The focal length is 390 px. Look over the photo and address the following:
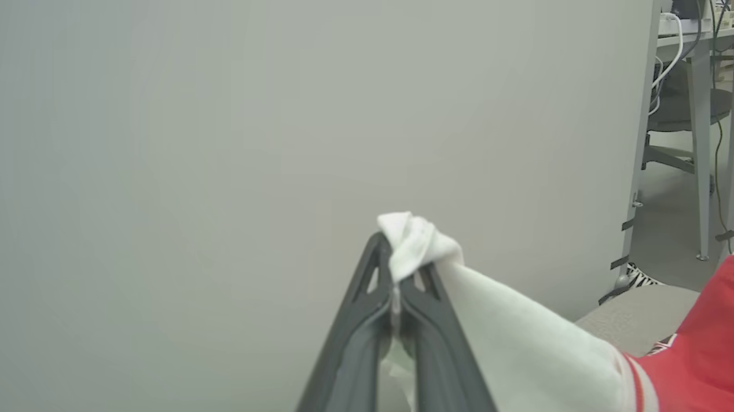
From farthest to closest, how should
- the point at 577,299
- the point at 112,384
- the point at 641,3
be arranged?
1. the point at 577,299
2. the point at 641,3
3. the point at 112,384

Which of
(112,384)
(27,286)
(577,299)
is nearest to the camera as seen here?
(27,286)

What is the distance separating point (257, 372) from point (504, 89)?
46.2 cm

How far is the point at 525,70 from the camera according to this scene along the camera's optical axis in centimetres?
49.3

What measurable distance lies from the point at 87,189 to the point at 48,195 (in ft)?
0.093

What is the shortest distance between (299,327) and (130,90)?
298 mm

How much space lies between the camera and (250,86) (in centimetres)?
35.9

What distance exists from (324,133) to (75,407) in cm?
36.8

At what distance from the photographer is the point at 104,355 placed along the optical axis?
36.9 cm

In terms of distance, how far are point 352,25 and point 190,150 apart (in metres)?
0.196

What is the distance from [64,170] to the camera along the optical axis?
31.8 centimetres

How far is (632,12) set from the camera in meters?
0.550

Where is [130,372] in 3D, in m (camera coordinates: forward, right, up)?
(0.385, -0.239, -0.169)

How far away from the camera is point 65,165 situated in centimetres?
31.7

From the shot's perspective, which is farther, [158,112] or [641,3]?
[641,3]

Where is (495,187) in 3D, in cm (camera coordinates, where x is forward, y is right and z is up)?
(53.0, 18.0, 2.5)

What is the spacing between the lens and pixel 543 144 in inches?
21.50

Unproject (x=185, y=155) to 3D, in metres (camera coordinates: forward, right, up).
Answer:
(0.353, -0.163, 0.045)

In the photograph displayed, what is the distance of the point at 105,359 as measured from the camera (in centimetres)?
37.1

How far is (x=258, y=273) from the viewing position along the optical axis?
0.414m

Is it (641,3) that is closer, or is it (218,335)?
(218,335)

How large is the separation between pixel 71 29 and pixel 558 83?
1.780 ft
